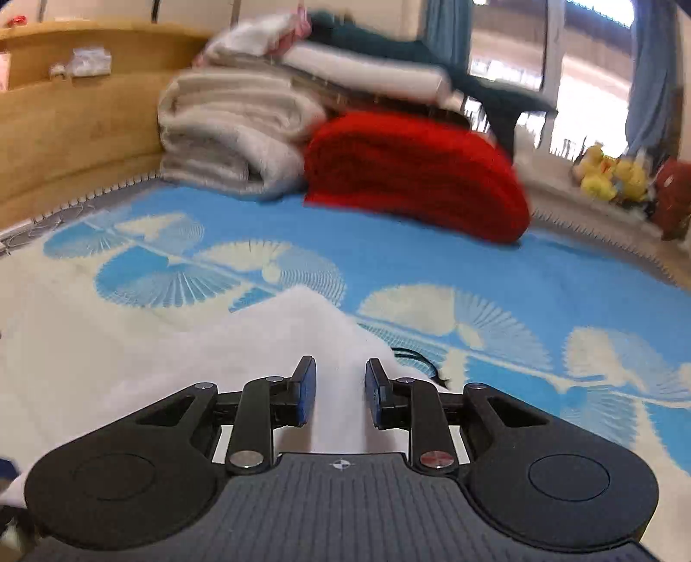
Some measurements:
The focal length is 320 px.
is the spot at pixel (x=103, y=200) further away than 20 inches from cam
yes
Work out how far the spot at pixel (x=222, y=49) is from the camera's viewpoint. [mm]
742 millimetres
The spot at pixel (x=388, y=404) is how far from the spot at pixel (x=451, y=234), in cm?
71.5 centimetres
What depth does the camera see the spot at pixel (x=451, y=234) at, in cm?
74.0 centimetres
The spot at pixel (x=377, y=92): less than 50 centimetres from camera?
no
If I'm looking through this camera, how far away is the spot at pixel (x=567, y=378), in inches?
13.1 inches
